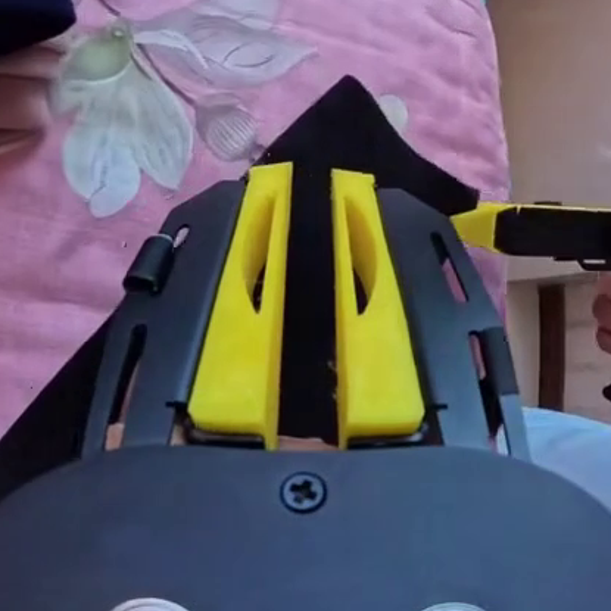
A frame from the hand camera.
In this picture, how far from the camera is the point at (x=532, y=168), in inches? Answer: Approximately 49.2 inches.
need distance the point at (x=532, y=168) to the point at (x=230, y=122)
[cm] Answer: Approximately 137.5 centimeters.
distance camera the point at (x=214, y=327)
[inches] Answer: Approximately 3.2 inches.
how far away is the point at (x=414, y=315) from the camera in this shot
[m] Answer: Approximately 0.083 meters.
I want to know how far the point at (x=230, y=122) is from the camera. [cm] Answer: Approximately 20.4 centimeters.
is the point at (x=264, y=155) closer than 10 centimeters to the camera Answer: No.
